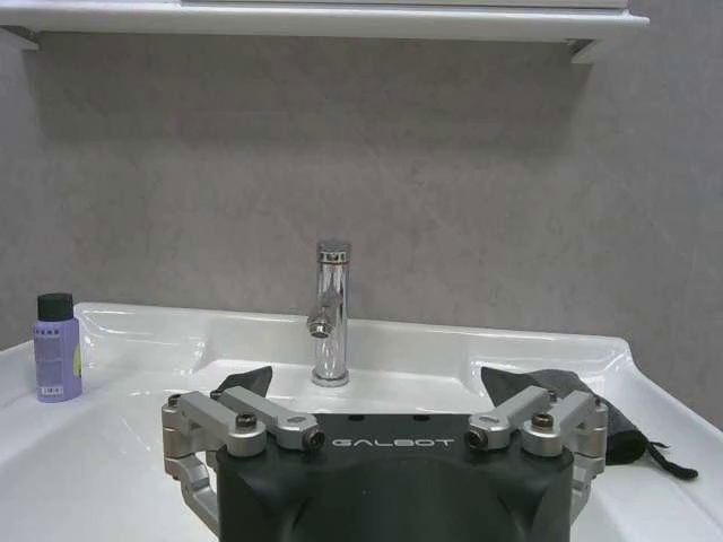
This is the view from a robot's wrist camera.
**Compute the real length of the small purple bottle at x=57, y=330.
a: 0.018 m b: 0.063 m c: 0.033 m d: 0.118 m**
d

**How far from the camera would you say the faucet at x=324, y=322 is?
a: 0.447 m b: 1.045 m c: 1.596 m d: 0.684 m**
a

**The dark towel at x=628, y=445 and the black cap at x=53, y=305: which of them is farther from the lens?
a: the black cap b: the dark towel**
a

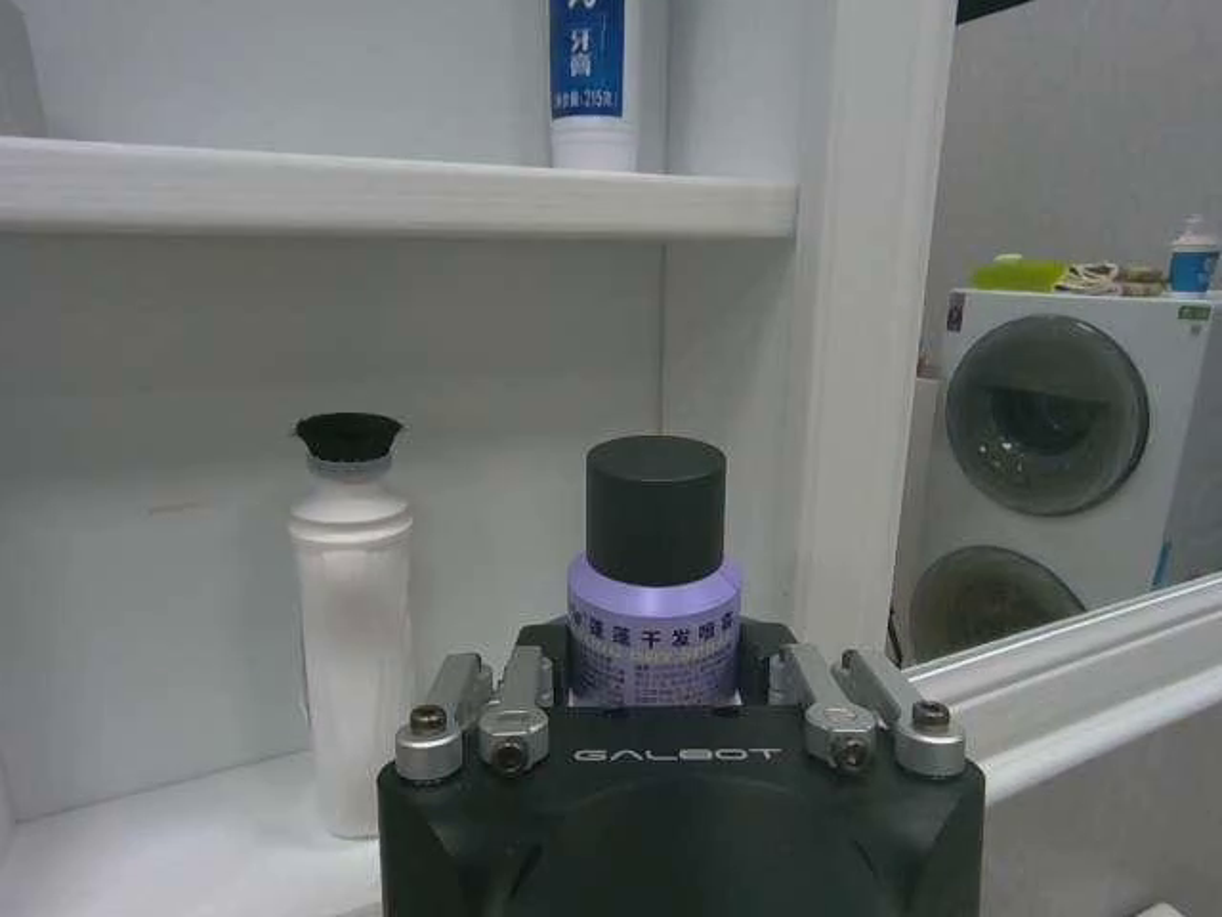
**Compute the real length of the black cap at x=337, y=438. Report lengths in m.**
0.029 m.

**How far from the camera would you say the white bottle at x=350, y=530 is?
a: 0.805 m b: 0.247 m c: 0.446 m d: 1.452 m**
b

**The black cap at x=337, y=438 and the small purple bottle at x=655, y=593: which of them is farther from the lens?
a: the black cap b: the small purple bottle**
a

